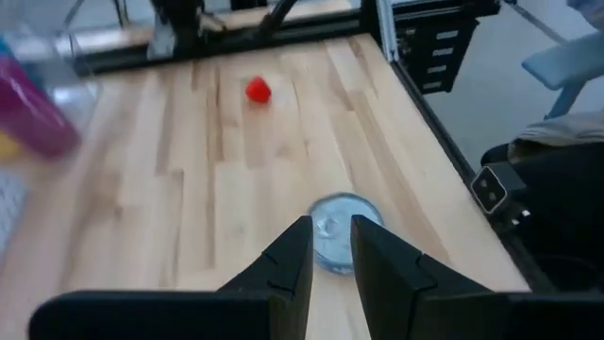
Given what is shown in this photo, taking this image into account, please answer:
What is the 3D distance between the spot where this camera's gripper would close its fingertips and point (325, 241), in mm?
218

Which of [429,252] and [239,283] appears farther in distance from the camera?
[429,252]

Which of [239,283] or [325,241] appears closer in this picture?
[239,283]

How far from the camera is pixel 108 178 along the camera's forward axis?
43.1cm

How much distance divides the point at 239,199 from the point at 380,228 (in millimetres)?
319

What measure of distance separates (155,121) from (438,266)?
20.56 inches

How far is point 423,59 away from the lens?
68.4 cm

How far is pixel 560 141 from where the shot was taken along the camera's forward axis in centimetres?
60.6

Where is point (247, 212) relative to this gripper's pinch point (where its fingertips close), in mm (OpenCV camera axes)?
(-81, 31, 272)

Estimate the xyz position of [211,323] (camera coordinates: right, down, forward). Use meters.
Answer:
(-0.011, 0.017, 0.035)

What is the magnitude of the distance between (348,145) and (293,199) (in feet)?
0.384

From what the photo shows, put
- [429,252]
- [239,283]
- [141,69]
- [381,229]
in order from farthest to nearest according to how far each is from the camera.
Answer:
1. [141,69]
2. [429,252]
3. [381,229]
4. [239,283]

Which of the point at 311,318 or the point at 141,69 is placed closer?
the point at 311,318

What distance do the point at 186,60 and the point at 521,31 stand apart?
7.077ft

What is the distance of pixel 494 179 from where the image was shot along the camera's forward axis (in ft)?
1.084

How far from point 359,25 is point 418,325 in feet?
2.152

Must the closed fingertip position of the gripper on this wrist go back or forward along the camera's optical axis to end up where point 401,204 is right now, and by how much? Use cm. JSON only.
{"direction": "forward", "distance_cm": 26.5}

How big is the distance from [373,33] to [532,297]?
65.6cm

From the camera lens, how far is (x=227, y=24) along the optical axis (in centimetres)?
65.7

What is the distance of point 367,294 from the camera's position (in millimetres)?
86

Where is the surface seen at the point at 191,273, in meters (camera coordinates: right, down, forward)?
(-0.126, 0.112, 0.338)

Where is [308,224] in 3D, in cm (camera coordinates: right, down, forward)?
(0.1, 1.6, 9.7)

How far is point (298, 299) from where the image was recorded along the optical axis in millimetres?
62

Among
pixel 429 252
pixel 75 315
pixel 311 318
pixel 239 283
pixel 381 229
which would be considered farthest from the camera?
pixel 429 252

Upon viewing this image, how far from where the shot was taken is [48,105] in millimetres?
408

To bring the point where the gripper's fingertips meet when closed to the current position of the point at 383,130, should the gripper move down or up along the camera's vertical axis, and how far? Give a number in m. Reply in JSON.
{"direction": "up", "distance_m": 0.081}

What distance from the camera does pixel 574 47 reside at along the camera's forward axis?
646 mm
